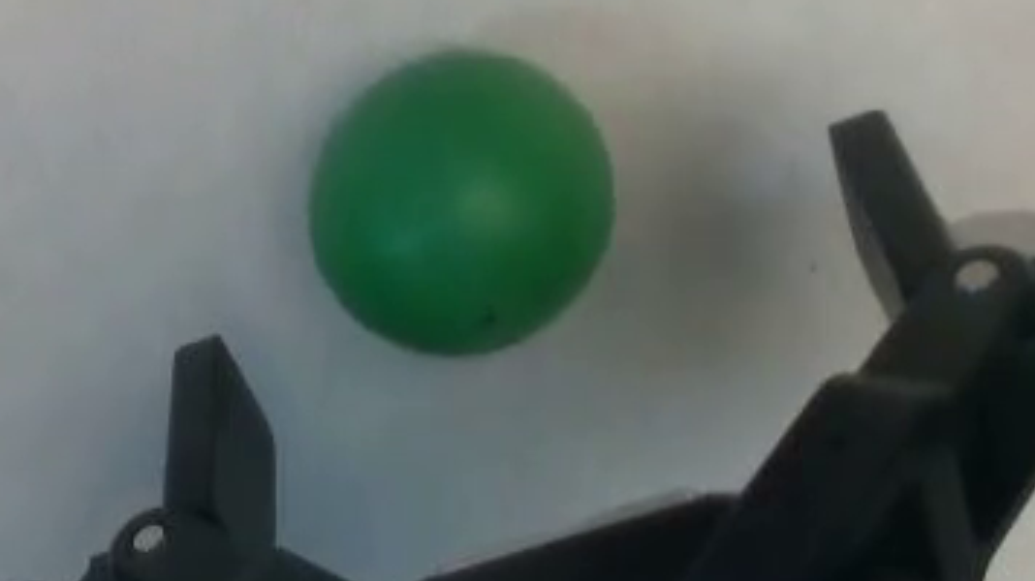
The real-world width of the green ball is close to 4 cm.
